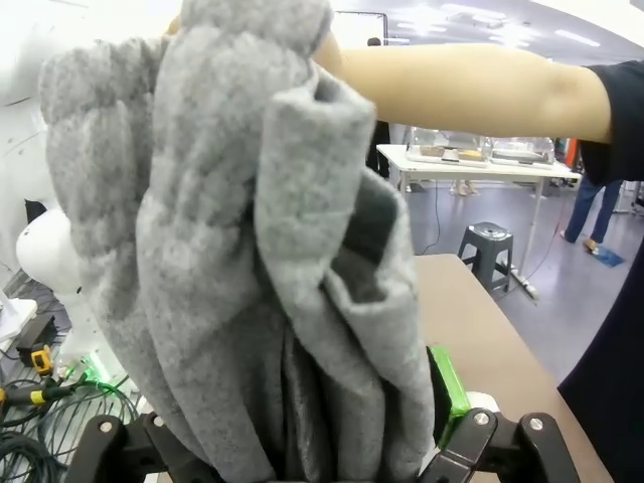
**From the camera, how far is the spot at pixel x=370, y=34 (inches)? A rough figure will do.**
That's 151 in.

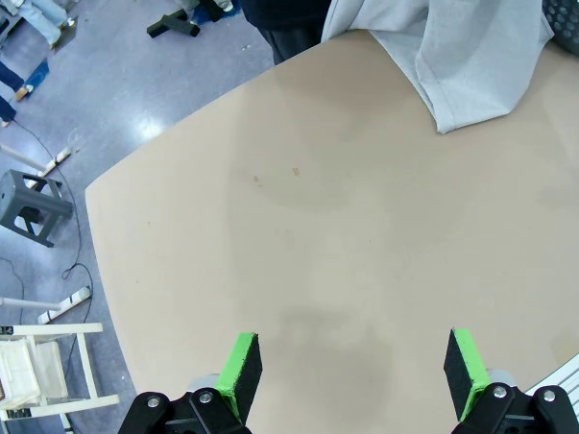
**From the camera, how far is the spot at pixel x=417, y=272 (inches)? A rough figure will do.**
That's 16 in.

